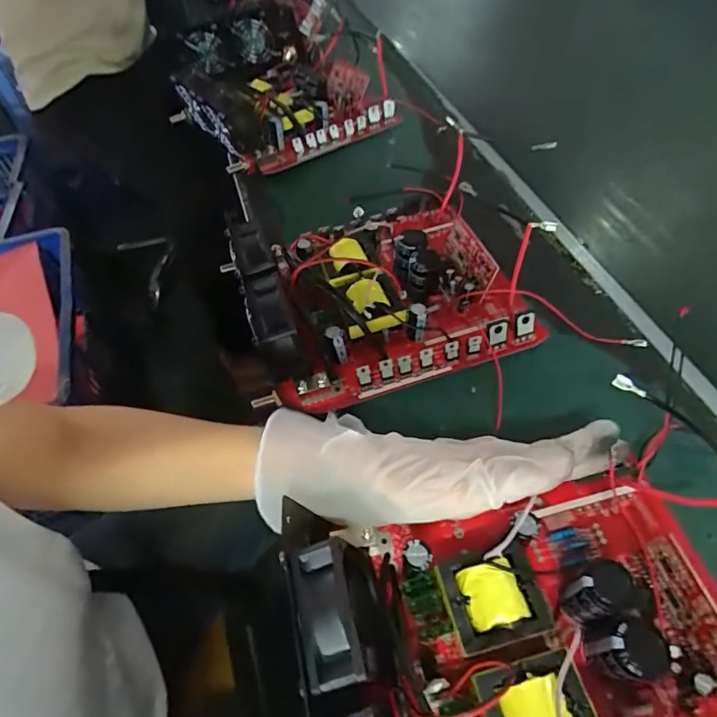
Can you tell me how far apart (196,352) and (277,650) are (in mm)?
906

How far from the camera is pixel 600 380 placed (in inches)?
12.78

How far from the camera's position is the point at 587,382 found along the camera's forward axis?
1.080 ft

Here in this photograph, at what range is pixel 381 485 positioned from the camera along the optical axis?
24.5 centimetres

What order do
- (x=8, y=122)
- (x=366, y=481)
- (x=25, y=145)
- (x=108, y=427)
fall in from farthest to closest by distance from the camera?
1. (x=8, y=122)
2. (x=25, y=145)
3. (x=108, y=427)
4. (x=366, y=481)

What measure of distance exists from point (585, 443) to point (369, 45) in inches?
18.65

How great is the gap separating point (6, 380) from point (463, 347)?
0.278 metres

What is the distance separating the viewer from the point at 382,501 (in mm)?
248

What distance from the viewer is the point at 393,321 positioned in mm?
348

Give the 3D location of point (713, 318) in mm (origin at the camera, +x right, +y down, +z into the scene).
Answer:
(466, -53, 617)

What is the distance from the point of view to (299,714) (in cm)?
42.6

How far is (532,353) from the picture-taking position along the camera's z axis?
355mm

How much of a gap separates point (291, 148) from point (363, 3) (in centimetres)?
47.3

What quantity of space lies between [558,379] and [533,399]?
0.074 feet

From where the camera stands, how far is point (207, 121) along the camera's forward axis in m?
0.483

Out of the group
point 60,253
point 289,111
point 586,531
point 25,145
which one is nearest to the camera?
point 586,531

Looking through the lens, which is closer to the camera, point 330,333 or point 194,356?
point 330,333

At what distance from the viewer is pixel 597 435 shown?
26.3 centimetres

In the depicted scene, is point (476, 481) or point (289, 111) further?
point (289, 111)

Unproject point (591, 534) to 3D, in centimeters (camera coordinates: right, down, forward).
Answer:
(13.6, 10.2, 27.3)

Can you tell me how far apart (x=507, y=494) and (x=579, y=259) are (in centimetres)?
27.9

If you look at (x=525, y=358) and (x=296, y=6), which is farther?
(x=296, y=6)

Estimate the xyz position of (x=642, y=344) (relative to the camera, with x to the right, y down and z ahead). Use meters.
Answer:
(0.209, -0.010, 0.345)
